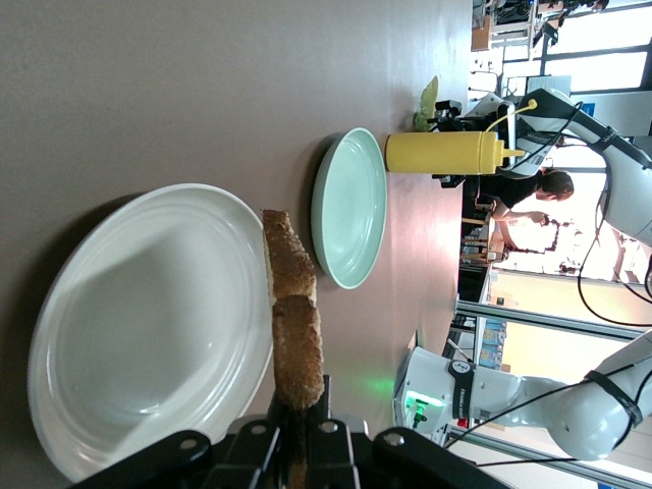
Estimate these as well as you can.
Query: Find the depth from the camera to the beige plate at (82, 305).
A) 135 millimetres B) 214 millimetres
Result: B
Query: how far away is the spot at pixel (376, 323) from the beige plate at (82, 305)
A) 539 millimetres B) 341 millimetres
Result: A
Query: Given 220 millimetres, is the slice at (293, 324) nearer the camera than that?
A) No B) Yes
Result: B
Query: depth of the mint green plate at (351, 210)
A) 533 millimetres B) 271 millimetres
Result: A
